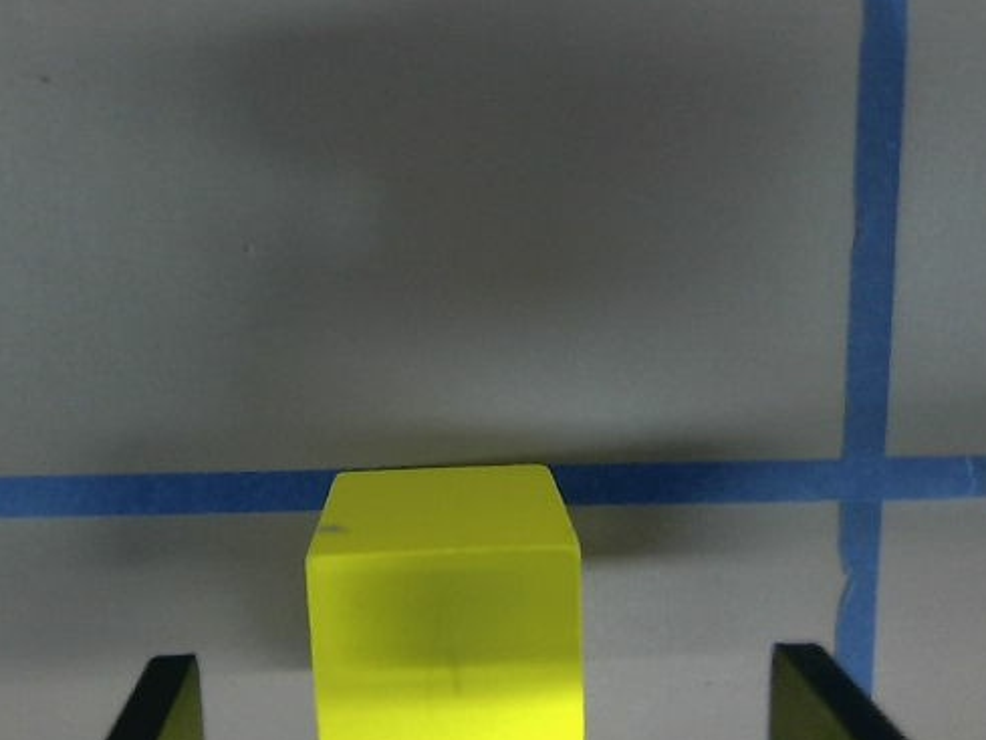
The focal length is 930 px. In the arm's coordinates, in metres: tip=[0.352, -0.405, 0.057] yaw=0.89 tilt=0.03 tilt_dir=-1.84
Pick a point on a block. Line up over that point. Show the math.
Block: pixel (444, 573)
Spot straight below the gripper: (477, 649)
Error right in the image ~ -0.006 m
Error up in the image ~ 0.014 m
Image right, in the arm's axes = (cos(yaw), sin(yaw)) = (cos(0.89), sin(0.89)) = (0.629, 0.777)
Image up, in the arm's axes = (-sin(yaw), cos(yaw)) = (-0.777, 0.629)
Move = error right * image right + error up * image up = -0.006 * (0.629, 0.777) + 0.014 * (-0.777, 0.629) = (-0.015, 0.004) m
Target = tip + move = (0.352, -0.405) + (-0.015, 0.004) = (0.337, -0.401) m
Distance to move = sqrt((-0.015)**2 + 0.004**2) = 0.016 m
Already lined up (within 0.02 m)? 0.016 < 0.02, so yes
